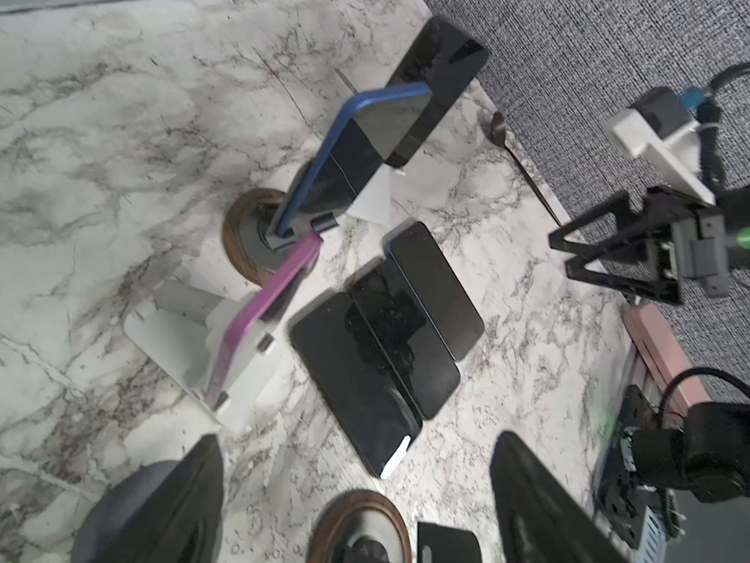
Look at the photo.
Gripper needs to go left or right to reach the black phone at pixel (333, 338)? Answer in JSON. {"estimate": "left"}
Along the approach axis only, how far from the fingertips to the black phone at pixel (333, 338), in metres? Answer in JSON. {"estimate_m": 0.226}
